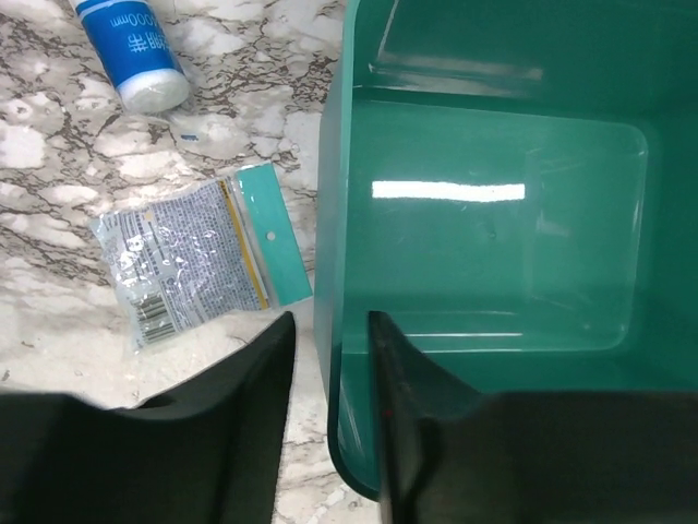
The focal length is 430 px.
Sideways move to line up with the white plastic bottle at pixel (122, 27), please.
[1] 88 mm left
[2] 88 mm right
[1] 88 mm left
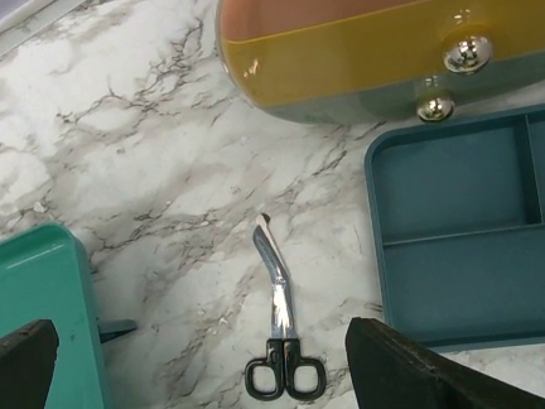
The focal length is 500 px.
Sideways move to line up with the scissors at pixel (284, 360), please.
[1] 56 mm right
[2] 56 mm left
[1] 56 mm right
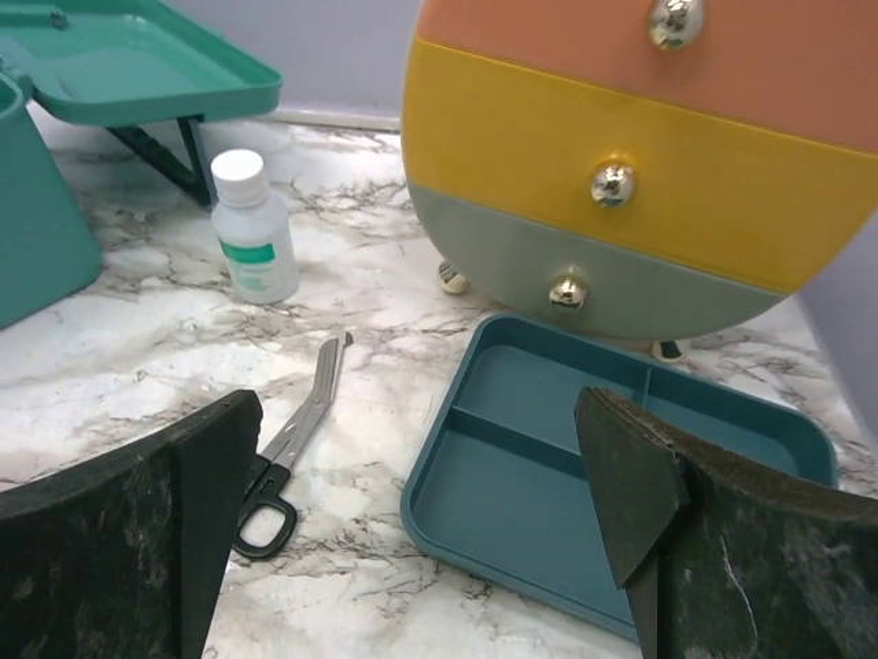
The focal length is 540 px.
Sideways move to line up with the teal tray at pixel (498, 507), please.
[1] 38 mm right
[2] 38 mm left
[1] 38 mm right
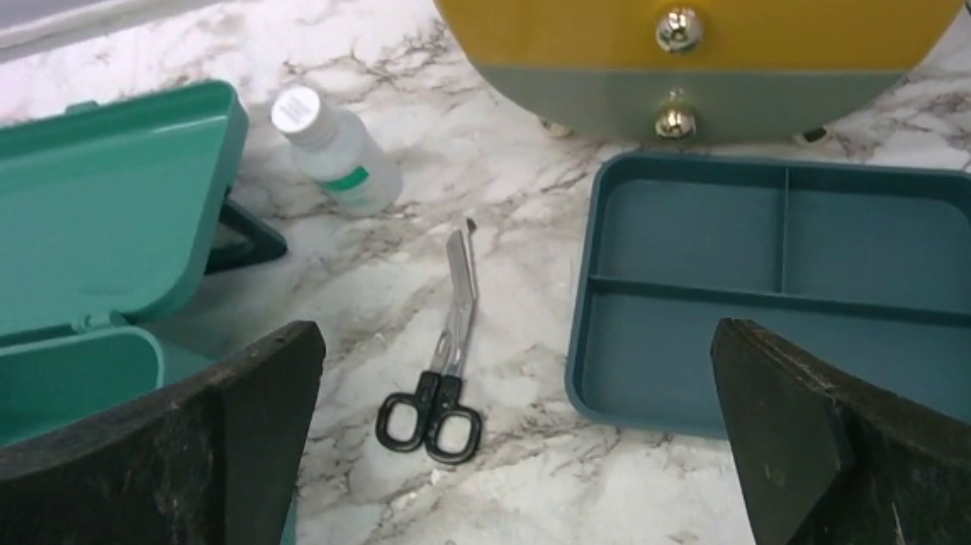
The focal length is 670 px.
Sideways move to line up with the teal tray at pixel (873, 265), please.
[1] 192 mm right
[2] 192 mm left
[1] 192 mm right
